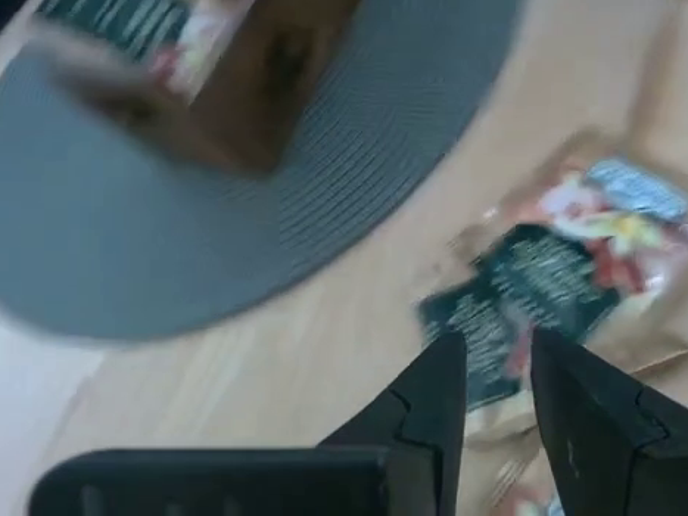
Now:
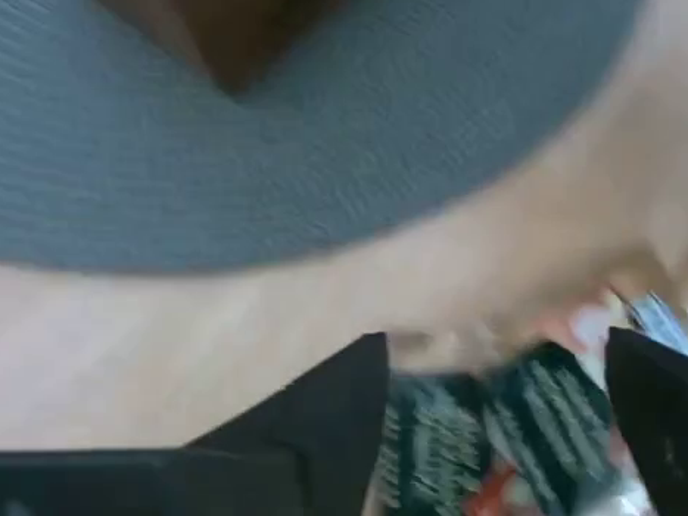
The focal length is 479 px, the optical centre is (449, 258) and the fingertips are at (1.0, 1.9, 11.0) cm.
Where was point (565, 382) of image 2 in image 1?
[542, 247]
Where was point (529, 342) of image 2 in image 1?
[508, 232]
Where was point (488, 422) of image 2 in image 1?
[499, 302]
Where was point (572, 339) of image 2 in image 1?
[542, 215]
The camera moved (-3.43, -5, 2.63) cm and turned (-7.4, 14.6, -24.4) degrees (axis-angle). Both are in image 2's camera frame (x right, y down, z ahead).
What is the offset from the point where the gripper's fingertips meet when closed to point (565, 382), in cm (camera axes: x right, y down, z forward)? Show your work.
In image 1: (542, 247)
Lens distortion: small
Without the rotation = (542, 247) rotated by (7.4, -14.6, 24.4) degrees = (432, 200)
Shift in y = 200 - 382 = -182 px
Pixels from centre = 200 - 258 = -58 px
Depth = (focal length * move down - pixels from centre * move ahead) / shift = (479 * (-5) - (-58) * 2.63) / (-182) = (-2395 - (-152.54)) / (-182) = -2242.46 / (-182) = 12.3 cm
Right of the camera = (x - centre x) * depth / focal length = (565 - 449) * 12.3 / 479 = 3.0 cm
Down from the camera = (y - centre y) * depth / focal length = (382 - 258) * 12.3 / 479 = 3.2 cm
From the fingertips = (right, down, depth) - fingertips = (3.0, 3.2, 12.3) - (1.0, 1.9, 11.0) = (2.0, 1.3, 1.3) cm
Between the fingers? maybe
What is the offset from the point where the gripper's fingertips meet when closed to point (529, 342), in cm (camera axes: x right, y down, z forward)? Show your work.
In image 1: (508, 232)
Lens distortion: small
Without the rotation = (508, 232) rotated by (7.4, -14.6, 24.4) degrees = (408, 172)
Shift in y = 172 - 342 = -170 px
Pixels from centre = 172 - 258 = -86 px
Depth = (focal length * move down - pixels from centre * move ahead) / shift = (479 * (-5) - (-86) * 2.63) / (-170) = (-2395 - (-226.18)) / (-170) = -2168.82 / (-170) = 12.8 cm
Right of the camera = (x - centre x) * depth / focal length = (529 - 449) * 12.8 / 479 = 2.1 cm
Down from the camera = (y - centre y) * depth / focal length = (342 - 258) * 12.8 / 479 = 2.2 cm
From the fingertips = (right, down, depth) - fingertips = (2.1, 2.2, 12.8) - (1.0, 1.9, 11.0) = (1.1, 0.3, 1.8) cm
Between the fingers? no
